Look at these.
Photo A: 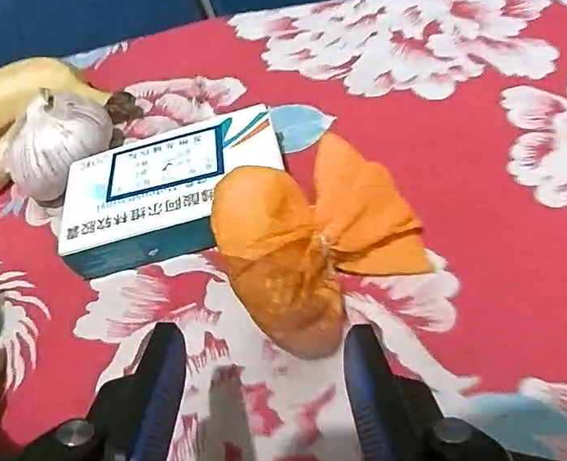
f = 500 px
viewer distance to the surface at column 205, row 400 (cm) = 15.2
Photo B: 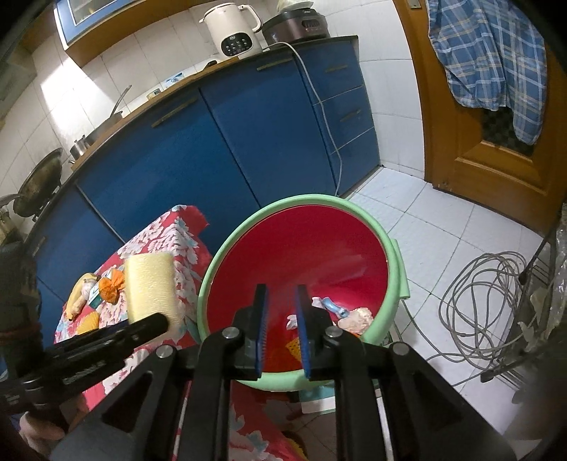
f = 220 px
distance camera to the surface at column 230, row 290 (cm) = 31.5
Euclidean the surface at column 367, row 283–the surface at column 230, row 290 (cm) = 22.4
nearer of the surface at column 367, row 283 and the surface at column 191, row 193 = surface at column 367, row 283
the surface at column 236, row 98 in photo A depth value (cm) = 23.7
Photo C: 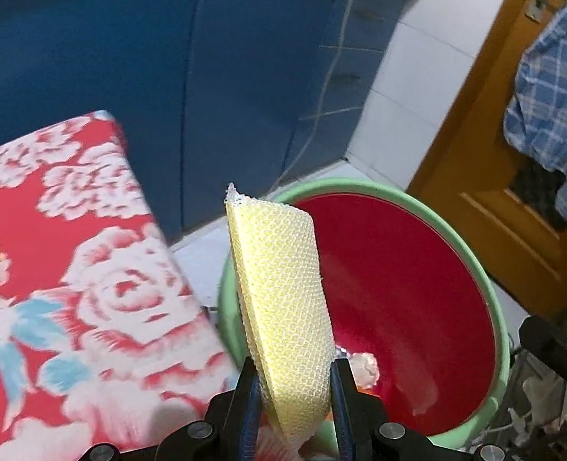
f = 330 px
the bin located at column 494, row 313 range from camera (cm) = 24.6
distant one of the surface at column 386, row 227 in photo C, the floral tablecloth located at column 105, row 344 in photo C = surface at column 386, row 227 in photo C
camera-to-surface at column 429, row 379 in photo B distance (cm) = 4.8
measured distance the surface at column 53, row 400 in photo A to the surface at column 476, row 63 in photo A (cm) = 23.4
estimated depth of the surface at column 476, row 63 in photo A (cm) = 21.9
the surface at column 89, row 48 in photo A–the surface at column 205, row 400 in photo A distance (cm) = 39.3
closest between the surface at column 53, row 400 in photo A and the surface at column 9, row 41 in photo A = surface at column 53, row 400 in photo A
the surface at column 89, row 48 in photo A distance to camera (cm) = 43.1
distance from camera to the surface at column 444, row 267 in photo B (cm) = 64.2
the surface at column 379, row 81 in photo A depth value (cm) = 22.4
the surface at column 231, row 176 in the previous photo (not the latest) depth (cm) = 70.5
